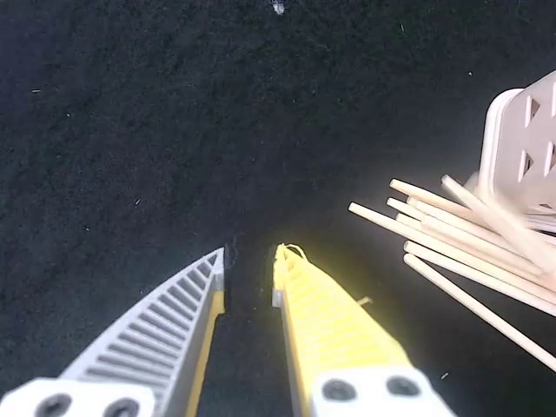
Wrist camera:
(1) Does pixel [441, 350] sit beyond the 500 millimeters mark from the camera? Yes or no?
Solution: no
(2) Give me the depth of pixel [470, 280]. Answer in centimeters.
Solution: 20.2 centimeters
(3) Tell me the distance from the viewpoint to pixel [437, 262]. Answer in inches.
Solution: 7.9 inches
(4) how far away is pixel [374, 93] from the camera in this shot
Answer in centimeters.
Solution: 20.9 centimeters
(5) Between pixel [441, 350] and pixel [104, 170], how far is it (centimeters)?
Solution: 19.1 centimeters
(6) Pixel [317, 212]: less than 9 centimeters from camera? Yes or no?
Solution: no
